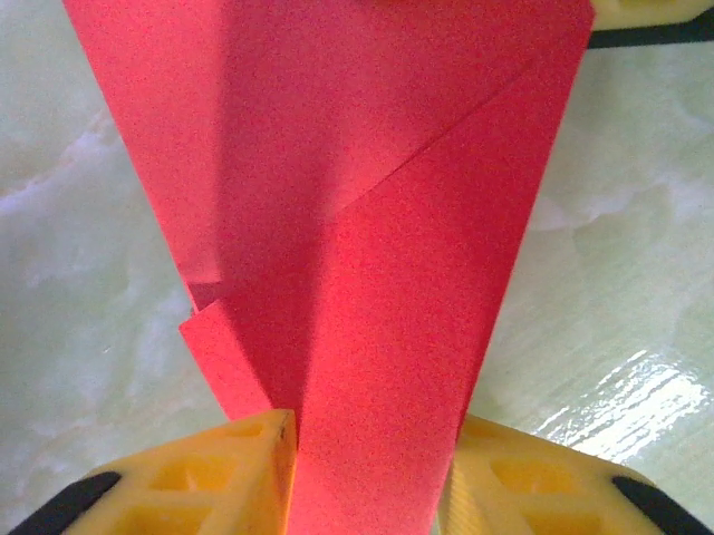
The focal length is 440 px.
Q1. How much distance separates the camera from the spot at pixel <240, 475>? (Unit: centimetres) A rough figure will do. Spell it out.
A1. Six centimetres.

Q2. What's the camera's distance to the spot at pixel <329, 450>? (Unit: centimetres) A rough figure will do. Spell it out.
A2. Nine centimetres.

Q3. Say the depth of the spot at pixel <592, 410>. (Unit: centimetres) A rough figure will do. Spell it out.
A3. Ten centimetres.

